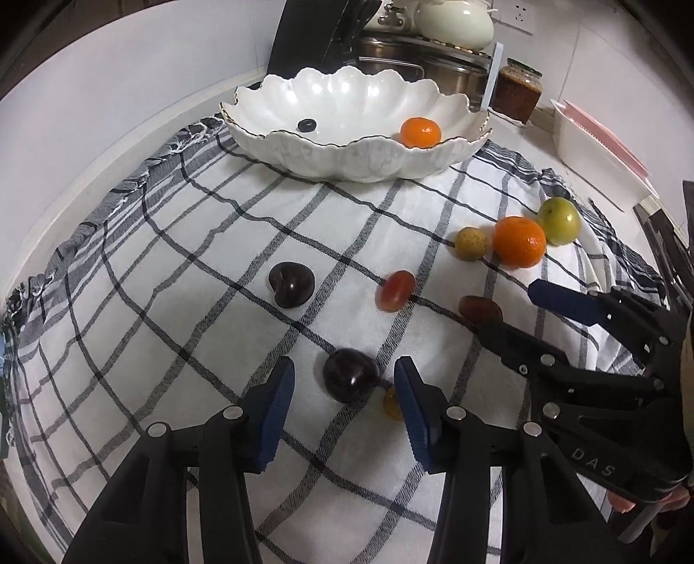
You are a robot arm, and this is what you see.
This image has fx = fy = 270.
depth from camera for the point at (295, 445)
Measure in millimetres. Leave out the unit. 122
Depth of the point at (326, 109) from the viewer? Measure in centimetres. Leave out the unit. 29.8
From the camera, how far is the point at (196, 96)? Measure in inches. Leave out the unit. 11.3
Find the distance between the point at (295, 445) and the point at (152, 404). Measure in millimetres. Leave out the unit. 95
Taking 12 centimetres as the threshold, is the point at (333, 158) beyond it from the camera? Yes.
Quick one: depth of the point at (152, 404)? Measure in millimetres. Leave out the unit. 126
